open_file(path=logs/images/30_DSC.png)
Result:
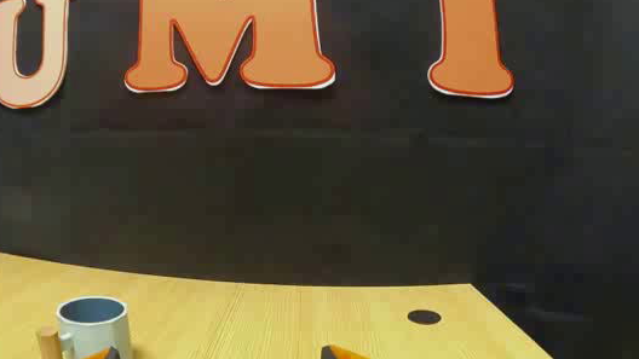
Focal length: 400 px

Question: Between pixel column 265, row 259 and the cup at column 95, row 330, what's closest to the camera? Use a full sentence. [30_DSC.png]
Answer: Between pixel column 265, row 259 and the cup at column 95, row 330, the one closer to the camera is the cup at column 95, row 330.

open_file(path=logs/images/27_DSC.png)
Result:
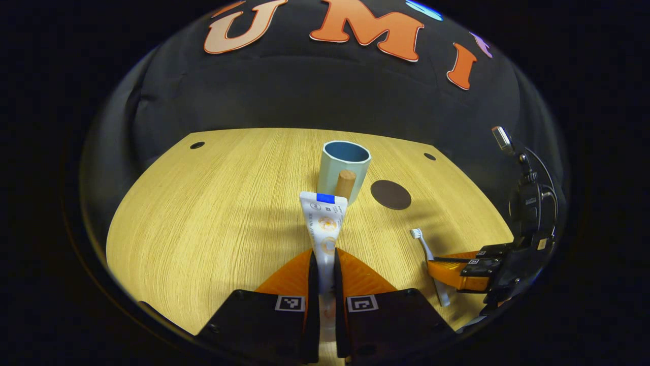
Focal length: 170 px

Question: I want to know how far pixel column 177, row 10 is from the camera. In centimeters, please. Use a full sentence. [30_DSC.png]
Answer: As far as I can tell, pixel column 177, row 10 is 52.4 centimetres from the camera.

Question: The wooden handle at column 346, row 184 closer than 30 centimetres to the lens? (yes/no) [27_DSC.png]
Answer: Yes

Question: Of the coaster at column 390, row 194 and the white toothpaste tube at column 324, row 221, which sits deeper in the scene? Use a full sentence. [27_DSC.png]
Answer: Comparing the coaster at column 390, row 194 with the white toothpaste tube at column 324, row 221, the object at greater depth is the coaster.

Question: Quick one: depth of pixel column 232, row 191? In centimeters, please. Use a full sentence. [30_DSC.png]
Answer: Along the camera's viewing axis, pixel column 232, row 191 is 57.6 centimetres out.

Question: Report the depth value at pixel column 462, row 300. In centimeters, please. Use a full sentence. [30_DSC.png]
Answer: The z-distance from the camera to pixel column 462, row 300 is 54.6 centimetres.

